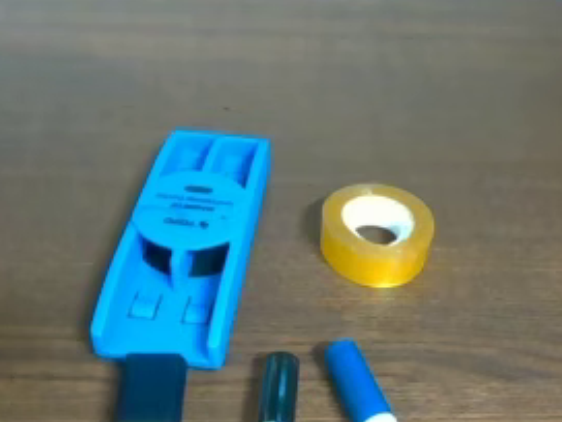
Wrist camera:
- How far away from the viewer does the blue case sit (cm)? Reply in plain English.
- It's roughly 28.8 centimeters from the lens.
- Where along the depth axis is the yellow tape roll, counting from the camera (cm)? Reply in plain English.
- 33.6 centimeters from the camera.
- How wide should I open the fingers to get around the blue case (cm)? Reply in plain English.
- About 5.6 centimeters, judging by the image.
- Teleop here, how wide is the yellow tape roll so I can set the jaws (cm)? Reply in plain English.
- About 5.2 centimeters.
